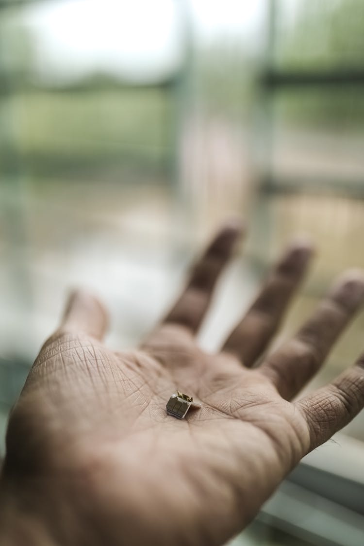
the small metal object located at (180, 405) observed depth:
226 mm
farther object (the spot at pixel (76, 405) | the spot at pixel (193, 365)):
the spot at pixel (193, 365)
d(the small metal object located at (180, 405), the spot at pixel (193, 365)):
28 mm
more distant of the spot at pixel (317, 359) / the spot at pixel (267, 26):
the spot at pixel (267, 26)
distance from the spot at pixel (267, 26) to the spot at pixel (76, 405):
200 mm
